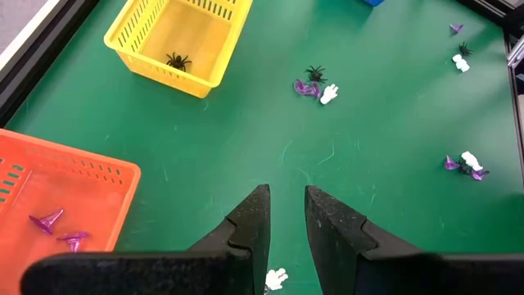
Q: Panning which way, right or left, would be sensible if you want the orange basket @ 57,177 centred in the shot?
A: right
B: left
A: B: left
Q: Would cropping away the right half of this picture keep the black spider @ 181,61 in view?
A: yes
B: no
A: A: yes
